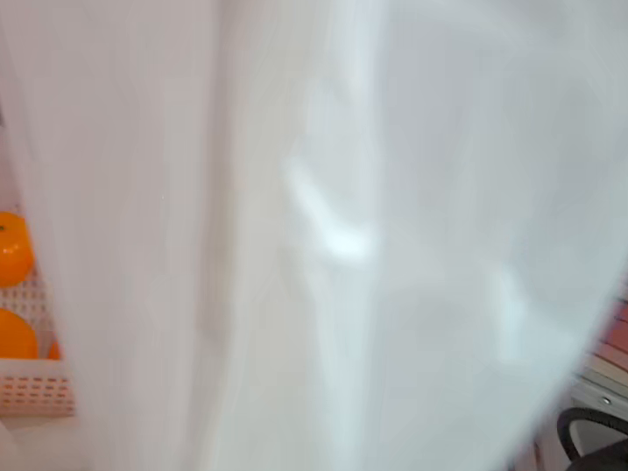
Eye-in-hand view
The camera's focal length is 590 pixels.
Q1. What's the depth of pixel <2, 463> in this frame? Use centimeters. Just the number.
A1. 41.0

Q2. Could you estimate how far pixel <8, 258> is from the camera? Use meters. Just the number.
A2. 0.520

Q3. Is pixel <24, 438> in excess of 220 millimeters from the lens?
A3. Yep

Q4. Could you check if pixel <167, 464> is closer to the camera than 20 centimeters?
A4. Yep

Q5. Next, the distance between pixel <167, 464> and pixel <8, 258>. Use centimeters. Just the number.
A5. 53.1

